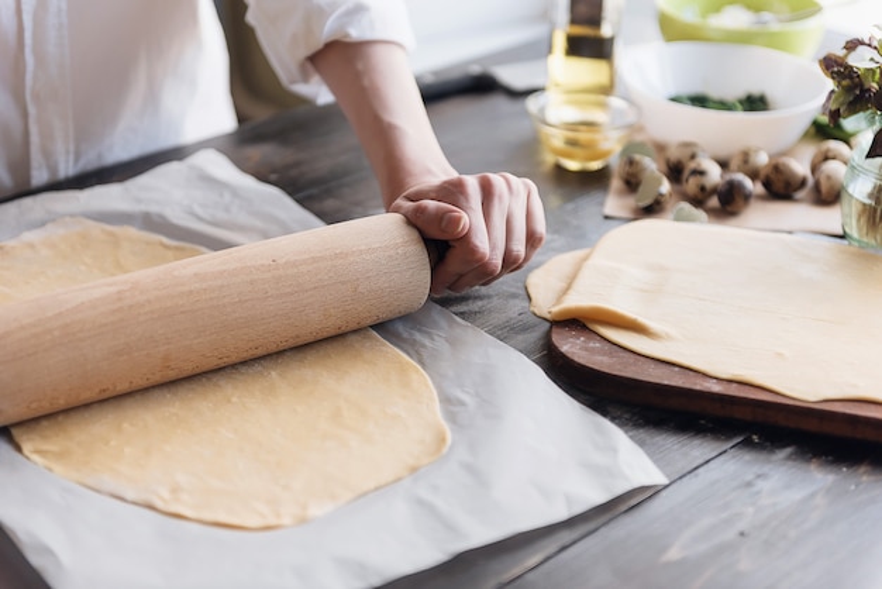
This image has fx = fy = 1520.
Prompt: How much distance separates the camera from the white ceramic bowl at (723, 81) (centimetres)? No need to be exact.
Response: 134 centimetres.

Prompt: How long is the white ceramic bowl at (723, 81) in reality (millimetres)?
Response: 175 millimetres.

